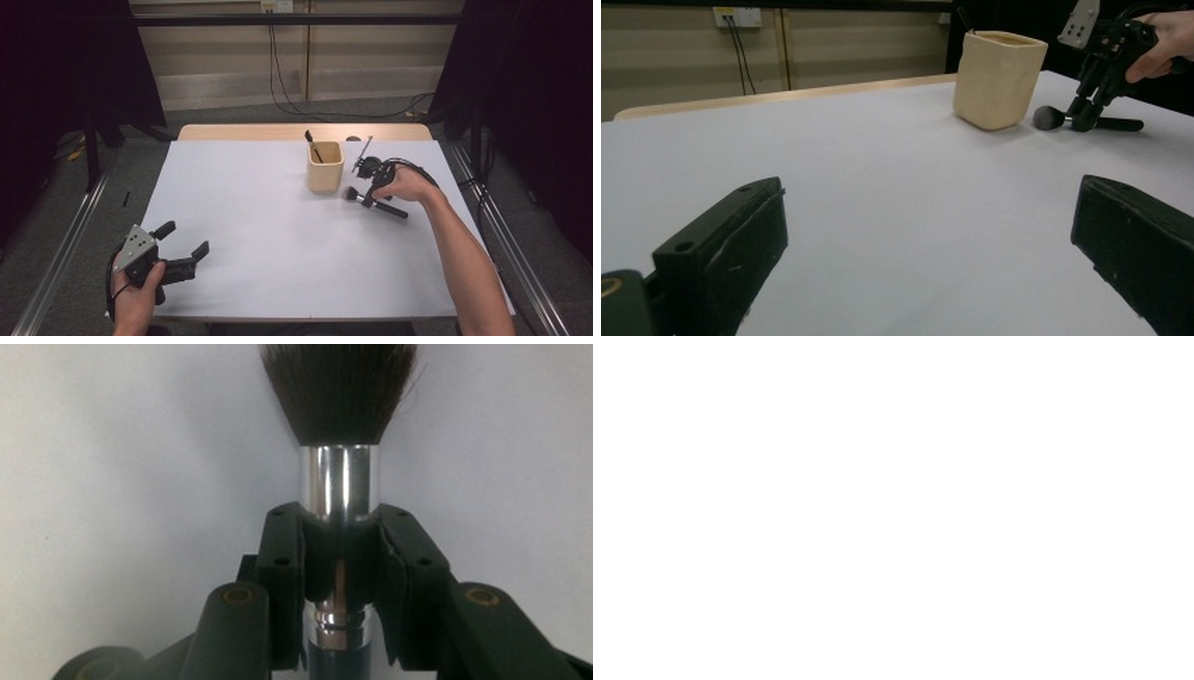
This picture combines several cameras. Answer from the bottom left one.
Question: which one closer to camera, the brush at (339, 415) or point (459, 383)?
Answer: The brush at (339, 415) is the nearer one.

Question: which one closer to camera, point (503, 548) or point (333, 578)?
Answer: Point (333, 578) is the nearer one.

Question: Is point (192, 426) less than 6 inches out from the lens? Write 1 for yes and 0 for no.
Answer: 1

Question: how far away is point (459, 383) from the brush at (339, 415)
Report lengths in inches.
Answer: It comes to 2.1 inches.

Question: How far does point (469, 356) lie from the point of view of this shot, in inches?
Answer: Maybe 4.0 inches.

